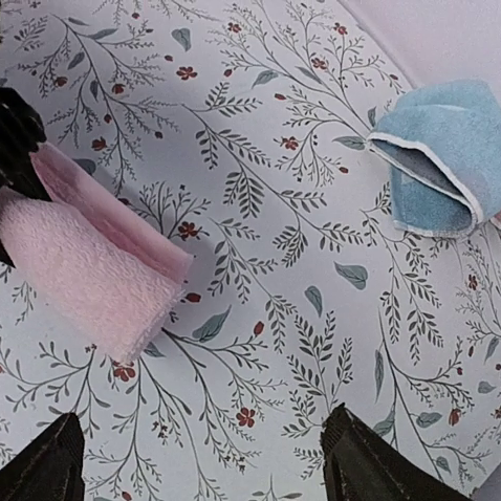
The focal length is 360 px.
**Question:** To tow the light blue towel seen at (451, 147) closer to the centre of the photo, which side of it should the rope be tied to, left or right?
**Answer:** Left

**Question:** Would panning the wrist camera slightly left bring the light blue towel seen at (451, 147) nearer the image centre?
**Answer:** No

